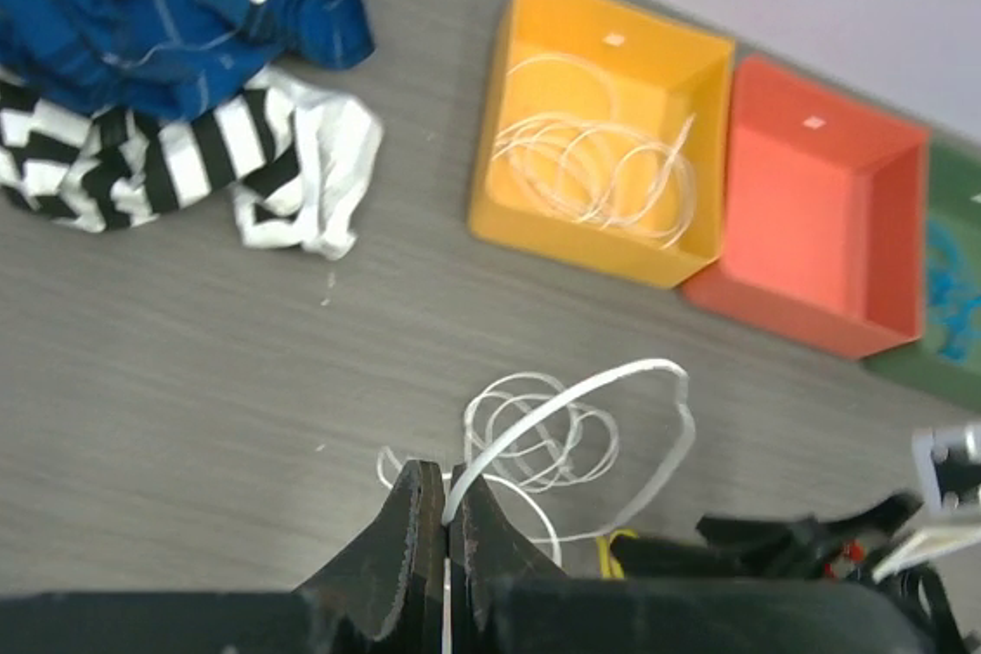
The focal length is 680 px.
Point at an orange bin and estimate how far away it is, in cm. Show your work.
Pixel: (822, 266)
Endpoints: (794, 338), (854, 99)
Span in pixels = √((854 - 794)² + (338 - 99)²) = 246 px
Physical span ≈ 20.9 cm
Depth = focal length · physical span / span in pixels = 680 · 20.9 / 246 = 57.8 cm
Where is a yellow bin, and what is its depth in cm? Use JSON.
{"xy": [624, 66], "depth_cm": 57.1}
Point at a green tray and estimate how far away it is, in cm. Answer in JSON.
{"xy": [968, 189], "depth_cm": 61.4}
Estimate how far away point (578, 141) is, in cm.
55.2
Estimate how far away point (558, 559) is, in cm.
47.1
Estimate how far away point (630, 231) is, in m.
0.546
